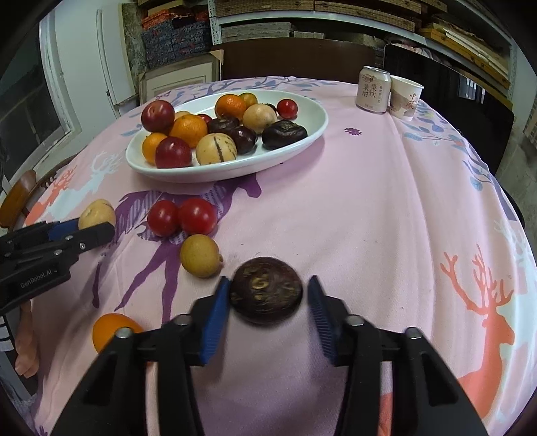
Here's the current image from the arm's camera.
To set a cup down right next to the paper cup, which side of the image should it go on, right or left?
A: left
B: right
B
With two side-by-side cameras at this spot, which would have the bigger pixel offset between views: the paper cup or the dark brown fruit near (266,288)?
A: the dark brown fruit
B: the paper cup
A
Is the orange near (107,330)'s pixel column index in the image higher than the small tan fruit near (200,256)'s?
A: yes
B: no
B
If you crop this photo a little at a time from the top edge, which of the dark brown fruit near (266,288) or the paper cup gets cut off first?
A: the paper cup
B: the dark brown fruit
A
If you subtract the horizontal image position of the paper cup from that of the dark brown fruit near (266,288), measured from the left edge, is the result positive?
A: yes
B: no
B
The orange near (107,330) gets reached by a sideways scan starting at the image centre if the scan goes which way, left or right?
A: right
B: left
B
